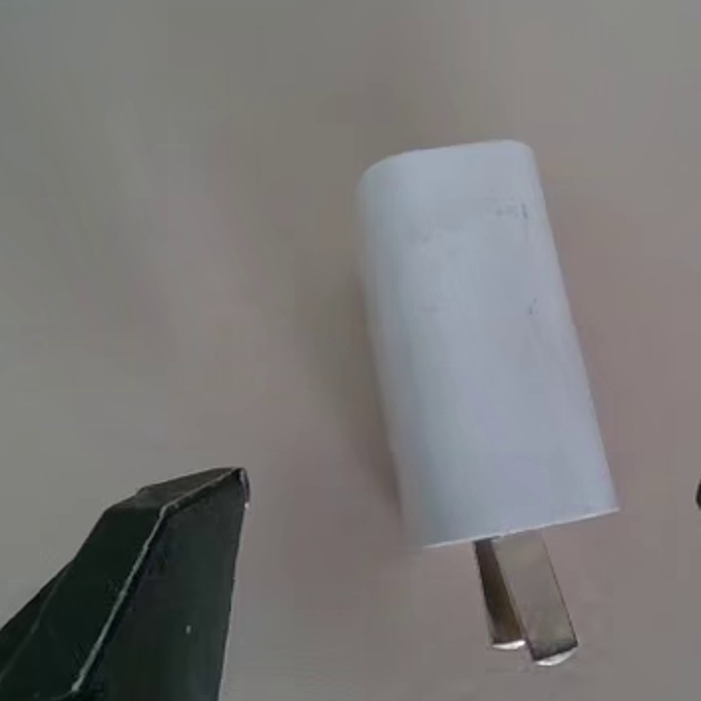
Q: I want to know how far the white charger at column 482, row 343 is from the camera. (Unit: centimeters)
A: approx. 11.3 cm
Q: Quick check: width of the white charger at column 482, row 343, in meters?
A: approx. 0.030 m
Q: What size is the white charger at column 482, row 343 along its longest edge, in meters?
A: approx. 0.077 m
